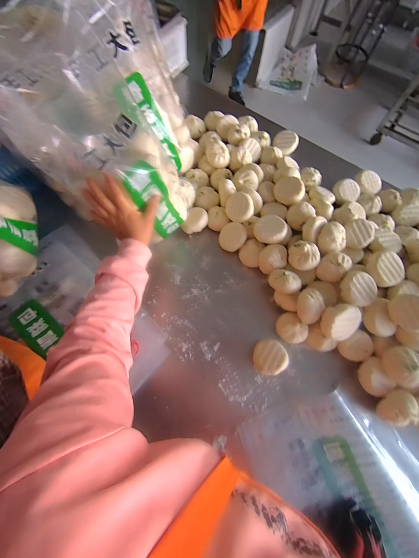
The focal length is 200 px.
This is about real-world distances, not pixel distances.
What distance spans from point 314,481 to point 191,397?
0.299 meters

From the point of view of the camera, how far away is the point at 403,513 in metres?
0.401

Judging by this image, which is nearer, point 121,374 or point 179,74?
point 121,374

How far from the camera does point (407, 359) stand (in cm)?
42.2

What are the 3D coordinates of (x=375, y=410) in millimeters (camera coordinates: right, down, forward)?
(364, 287, 445)

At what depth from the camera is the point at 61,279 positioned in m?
0.540

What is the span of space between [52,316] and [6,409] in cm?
32.7

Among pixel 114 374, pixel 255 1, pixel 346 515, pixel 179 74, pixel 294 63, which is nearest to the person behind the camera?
pixel 114 374

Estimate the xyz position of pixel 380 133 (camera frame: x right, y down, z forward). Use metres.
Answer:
(1.373, -1.170, 1.635)

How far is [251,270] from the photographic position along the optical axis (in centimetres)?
56.3

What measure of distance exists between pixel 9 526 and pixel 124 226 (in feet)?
1.252

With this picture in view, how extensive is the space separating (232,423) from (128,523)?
365 mm

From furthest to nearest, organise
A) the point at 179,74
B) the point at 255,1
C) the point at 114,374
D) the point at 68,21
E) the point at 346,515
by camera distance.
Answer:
the point at 255,1
the point at 179,74
the point at 346,515
the point at 68,21
the point at 114,374

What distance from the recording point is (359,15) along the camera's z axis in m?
1.635

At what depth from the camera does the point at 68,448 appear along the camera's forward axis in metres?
0.141

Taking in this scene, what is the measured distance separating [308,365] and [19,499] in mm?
516

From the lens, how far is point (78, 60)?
382 mm

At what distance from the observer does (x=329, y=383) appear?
1.554 feet

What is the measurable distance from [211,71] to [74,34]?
2059mm

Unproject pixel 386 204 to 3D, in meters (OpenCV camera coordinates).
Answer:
(0.529, -0.222, 0.609)

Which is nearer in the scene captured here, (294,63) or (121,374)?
(121,374)

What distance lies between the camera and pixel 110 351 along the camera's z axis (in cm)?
25.8

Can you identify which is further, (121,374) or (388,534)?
(388,534)
